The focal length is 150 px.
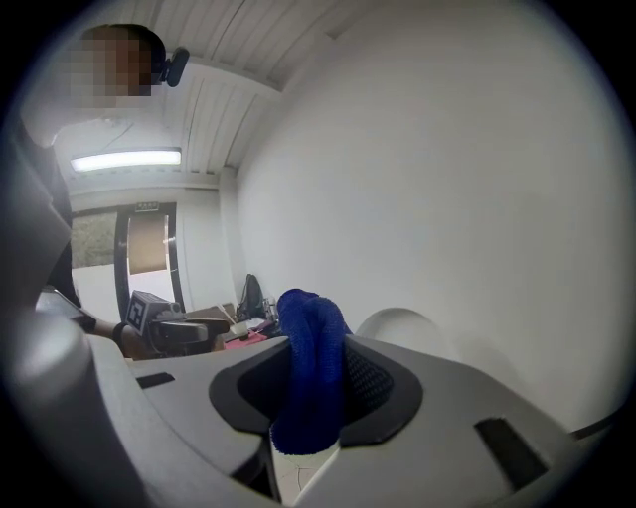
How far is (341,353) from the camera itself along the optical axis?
84mm

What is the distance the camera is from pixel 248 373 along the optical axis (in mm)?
51

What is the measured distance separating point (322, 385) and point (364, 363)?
0.031m

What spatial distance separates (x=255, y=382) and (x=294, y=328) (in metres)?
0.041

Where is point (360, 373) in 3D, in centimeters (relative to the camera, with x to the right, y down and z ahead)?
(2.2, 6.6, 6.7)

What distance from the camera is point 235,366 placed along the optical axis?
52 millimetres

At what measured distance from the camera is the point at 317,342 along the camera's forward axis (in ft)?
0.293

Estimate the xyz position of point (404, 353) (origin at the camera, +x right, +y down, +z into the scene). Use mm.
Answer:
(45, 53, 63)

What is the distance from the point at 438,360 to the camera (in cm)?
5.0

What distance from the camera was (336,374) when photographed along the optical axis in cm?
7.5

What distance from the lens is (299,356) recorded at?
0.080m

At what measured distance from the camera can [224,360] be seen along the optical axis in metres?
0.054

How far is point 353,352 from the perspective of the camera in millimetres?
75

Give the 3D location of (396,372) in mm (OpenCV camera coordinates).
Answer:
(32, 50, 49)
